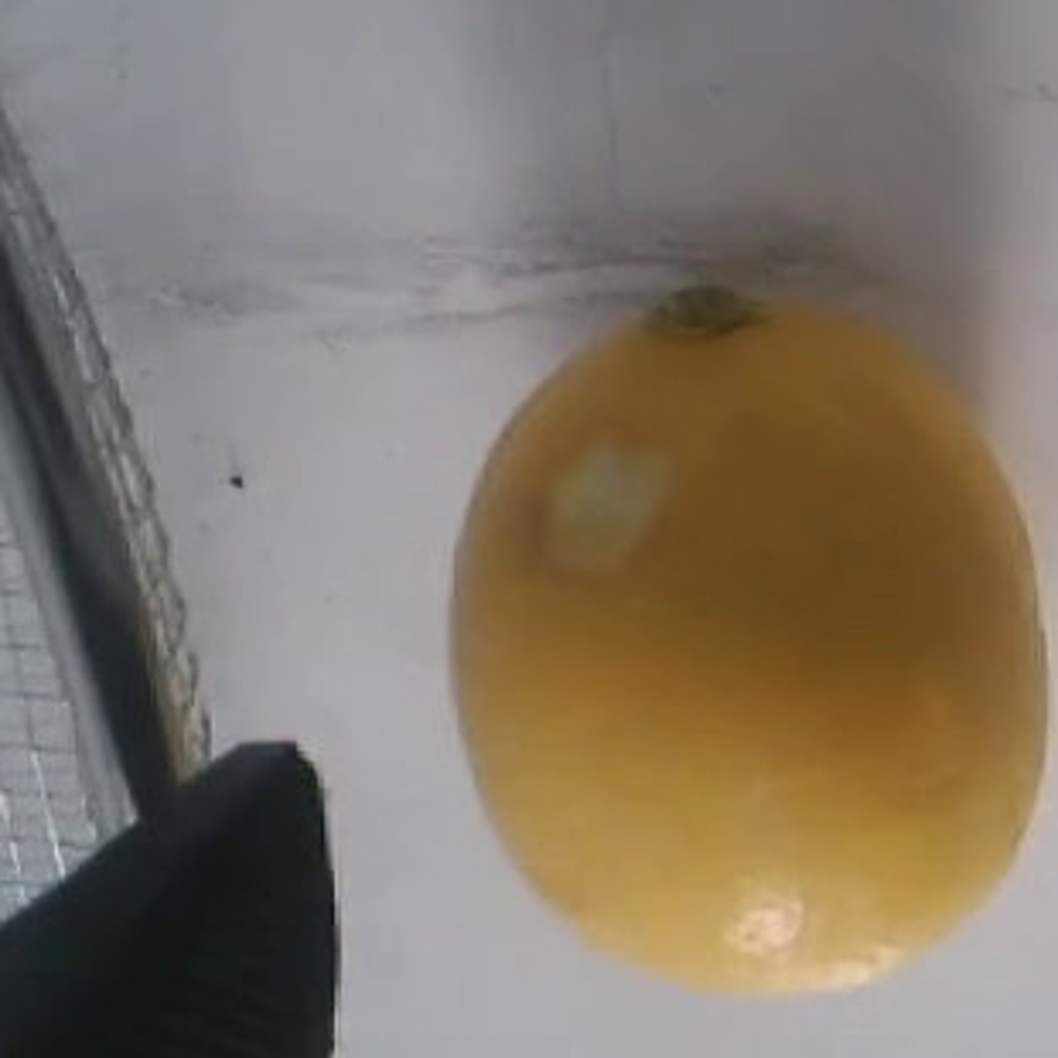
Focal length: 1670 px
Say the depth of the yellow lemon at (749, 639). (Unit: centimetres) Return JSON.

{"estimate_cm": 13}

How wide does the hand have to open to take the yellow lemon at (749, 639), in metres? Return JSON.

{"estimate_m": 0.05}

